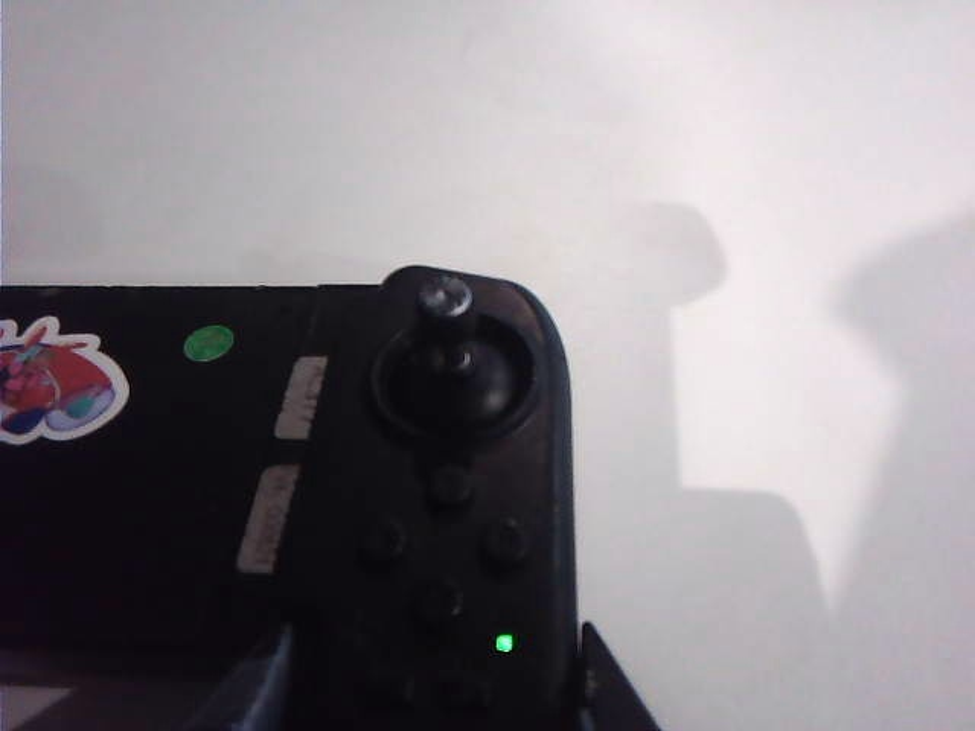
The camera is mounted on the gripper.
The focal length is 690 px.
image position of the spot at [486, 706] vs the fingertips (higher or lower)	lower
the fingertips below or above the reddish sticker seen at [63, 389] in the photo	below
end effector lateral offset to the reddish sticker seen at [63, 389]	left by 7.8 centimeters
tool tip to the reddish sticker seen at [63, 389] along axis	5.1 centimeters
